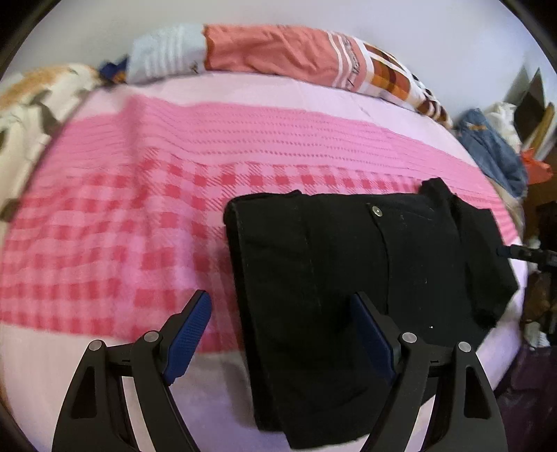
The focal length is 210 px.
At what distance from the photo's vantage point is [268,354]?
3.67 inches

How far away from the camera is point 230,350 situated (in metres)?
0.12

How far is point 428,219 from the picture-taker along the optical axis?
181mm

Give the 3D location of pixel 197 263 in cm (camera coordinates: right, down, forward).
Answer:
(-5.3, 1.8, 13.2)

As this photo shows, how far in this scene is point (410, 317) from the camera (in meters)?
0.13

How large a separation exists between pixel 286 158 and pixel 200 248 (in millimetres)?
133

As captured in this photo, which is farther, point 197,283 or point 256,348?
point 197,283

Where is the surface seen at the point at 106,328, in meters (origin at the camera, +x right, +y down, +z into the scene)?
(-0.107, 0.058, 0.091)

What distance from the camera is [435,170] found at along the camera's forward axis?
12.73 inches

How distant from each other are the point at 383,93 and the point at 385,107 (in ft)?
0.17

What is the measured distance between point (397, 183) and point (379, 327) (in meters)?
0.23

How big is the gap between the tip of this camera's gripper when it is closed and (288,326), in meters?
0.03

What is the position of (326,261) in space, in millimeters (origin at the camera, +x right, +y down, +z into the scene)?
(27, 15, 118)

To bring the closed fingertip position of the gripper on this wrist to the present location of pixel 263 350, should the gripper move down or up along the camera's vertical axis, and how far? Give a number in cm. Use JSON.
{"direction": "down", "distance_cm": 2.1}

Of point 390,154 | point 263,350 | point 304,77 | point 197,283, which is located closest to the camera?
point 263,350

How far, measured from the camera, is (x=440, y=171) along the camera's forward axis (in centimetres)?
33.0

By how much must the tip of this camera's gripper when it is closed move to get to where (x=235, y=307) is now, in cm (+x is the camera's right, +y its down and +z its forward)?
(-2.8, 1.2, 0.1)

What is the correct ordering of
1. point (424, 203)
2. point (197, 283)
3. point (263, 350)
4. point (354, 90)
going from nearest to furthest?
point (263, 350) → point (197, 283) → point (424, 203) → point (354, 90)

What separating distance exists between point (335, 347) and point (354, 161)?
221 mm

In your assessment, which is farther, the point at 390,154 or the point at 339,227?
the point at 390,154

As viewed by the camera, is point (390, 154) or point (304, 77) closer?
point (390, 154)

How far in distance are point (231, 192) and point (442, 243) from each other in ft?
0.72

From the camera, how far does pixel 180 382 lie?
0.10 metres

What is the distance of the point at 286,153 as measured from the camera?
0.22m

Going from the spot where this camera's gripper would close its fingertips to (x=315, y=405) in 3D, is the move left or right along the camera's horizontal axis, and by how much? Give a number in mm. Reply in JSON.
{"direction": "right", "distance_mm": 19}

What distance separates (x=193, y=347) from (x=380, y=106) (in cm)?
56.9

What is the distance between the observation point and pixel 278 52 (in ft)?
0.99
